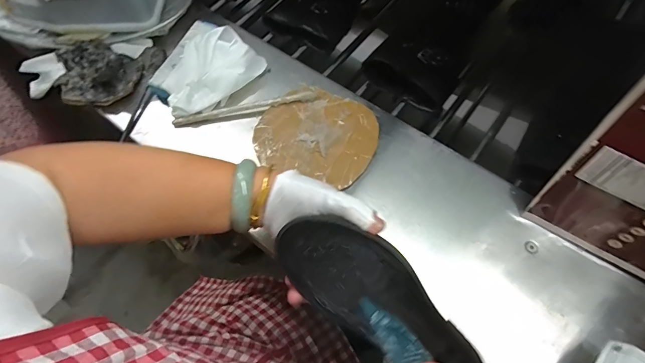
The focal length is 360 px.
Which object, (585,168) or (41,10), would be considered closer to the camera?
(585,168)

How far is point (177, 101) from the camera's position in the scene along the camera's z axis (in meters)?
0.48

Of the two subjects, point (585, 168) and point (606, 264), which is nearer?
point (585, 168)

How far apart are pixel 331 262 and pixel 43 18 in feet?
2.00

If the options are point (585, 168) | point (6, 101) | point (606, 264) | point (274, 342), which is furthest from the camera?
point (6, 101)

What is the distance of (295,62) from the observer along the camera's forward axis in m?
0.55

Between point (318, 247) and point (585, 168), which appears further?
point (585, 168)

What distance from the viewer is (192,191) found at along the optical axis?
305 millimetres

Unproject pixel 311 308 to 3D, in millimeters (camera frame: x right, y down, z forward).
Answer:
(-16, 184, 517)

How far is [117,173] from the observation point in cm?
28.0

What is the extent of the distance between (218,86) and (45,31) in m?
0.31

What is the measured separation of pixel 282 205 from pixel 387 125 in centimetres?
23.1

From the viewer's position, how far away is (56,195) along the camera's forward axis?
266 mm

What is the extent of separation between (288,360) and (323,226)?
0.817 ft

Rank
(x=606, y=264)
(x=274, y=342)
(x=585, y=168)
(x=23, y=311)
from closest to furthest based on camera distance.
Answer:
(x=23, y=311), (x=585, y=168), (x=606, y=264), (x=274, y=342)

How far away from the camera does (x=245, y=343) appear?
1.481 ft

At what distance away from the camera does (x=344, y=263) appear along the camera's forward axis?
0.935 ft

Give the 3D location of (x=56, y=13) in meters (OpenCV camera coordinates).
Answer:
(-0.409, -0.258, 0.547)

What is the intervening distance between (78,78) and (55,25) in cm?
12.4

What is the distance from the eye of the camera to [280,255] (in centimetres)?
28.1

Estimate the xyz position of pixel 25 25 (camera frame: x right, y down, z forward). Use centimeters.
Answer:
(-46.5, -24.5, 55.7)

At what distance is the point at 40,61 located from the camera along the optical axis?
54.4cm

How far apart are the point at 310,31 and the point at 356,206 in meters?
0.40
